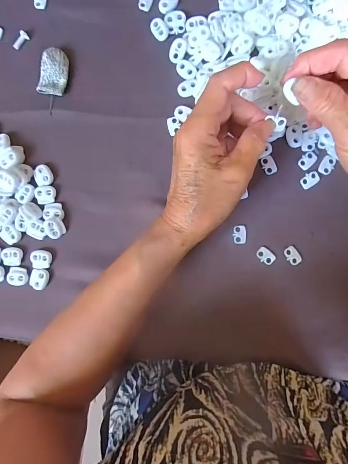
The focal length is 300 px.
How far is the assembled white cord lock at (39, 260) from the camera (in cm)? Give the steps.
Edge pixels: (29, 258), (52, 258)
Physical size ≈ 2.4 cm
Apparent size = 52 - 29 = 23 px
Depth = focal length · physical size / apparent size = 300 · 2.4 / 23 = 31.3 cm
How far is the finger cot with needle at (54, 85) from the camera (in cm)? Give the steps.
Edge pixels: (60, 48), (50, 115)
Physical size ≈ 7.0 cm
Apparent size = √((60 - 50)² + (115 - 48)²) = 68 px
Depth = focal length · physical size / apparent size = 300 · 7.0 / 68 = 30.9 cm
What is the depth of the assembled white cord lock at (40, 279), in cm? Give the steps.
Edge pixels: (39, 269), (39, 290)
Physical size ≈ 2.2 cm
Apparent size = 290 - 269 = 21 px
Depth = focal length · physical size / apparent size = 300 · 2.2 / 21 = 31.4 cm
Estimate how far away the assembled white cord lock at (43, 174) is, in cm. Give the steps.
Edge pixels: (43, 164), (43, 186)
Physical size ≈ 2.3 cm
Apparent size = 186 - 164 = 22 px
Depth = focal length · physical size / apparent size = 300 · 2.3 / 22 = 31.4 cm
